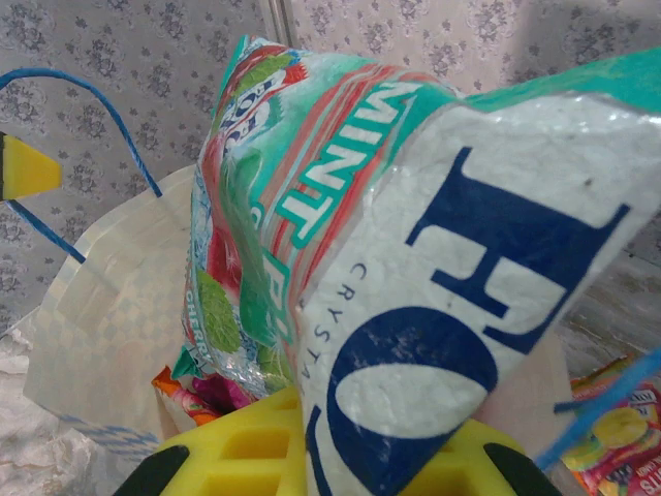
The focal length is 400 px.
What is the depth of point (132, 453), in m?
0.253
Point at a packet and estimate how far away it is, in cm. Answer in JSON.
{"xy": [396, 231], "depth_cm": 5.3}
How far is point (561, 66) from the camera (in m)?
0.450
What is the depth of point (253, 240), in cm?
8.1
